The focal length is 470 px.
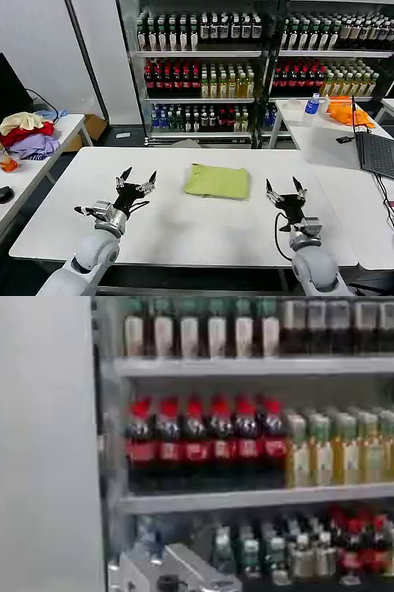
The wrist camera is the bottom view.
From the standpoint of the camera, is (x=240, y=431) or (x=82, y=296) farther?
(x=82, y=296)

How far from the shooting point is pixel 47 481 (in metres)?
1.895

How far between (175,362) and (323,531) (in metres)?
0.644

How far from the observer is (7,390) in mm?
1861

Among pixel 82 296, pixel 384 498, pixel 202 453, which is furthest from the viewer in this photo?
pixel 82 296

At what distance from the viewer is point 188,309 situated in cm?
126.7

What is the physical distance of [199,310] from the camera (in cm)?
126.9

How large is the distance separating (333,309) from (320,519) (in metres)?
0.642

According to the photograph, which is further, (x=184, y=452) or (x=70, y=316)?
(x=70, y=316)

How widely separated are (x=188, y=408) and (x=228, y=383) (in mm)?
319

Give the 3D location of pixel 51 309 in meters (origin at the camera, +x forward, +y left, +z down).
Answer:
(1.822, 0.529, -0.502)

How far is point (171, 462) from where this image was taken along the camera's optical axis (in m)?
1.287

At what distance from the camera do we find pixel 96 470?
1884mm

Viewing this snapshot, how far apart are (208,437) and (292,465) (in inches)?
9.65

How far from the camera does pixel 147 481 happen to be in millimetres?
1315

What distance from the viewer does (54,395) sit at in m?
1.855

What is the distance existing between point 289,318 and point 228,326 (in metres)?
0.172

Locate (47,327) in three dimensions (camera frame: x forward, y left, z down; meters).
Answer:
(1.830, 0.544, -0.434)

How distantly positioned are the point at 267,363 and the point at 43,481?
1064 millimetres

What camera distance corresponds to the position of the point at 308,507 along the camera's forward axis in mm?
1489

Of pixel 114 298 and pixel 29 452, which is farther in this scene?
pixel 29 452

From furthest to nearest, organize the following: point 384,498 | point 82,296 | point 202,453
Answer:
point 82,296 > point 384,498 > point 202,453

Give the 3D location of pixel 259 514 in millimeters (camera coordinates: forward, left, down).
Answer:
(1497, -203, 223)
